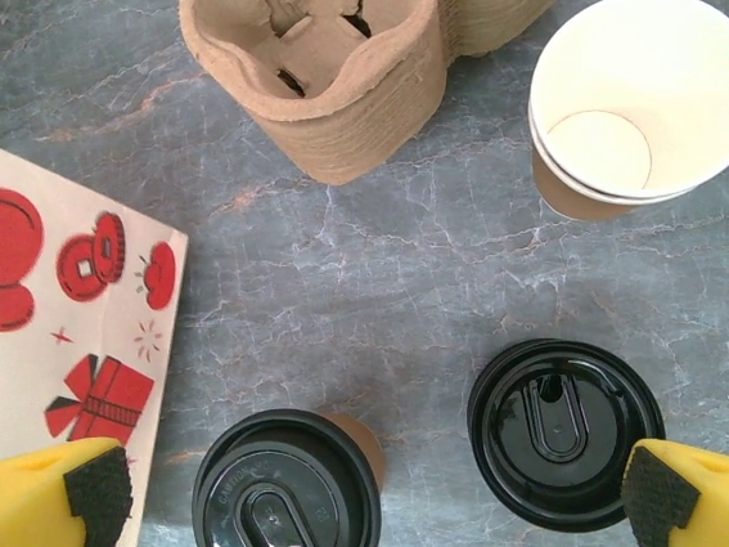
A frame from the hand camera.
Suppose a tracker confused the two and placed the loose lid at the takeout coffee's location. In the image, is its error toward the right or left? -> left
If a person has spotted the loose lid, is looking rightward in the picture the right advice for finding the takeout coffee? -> no
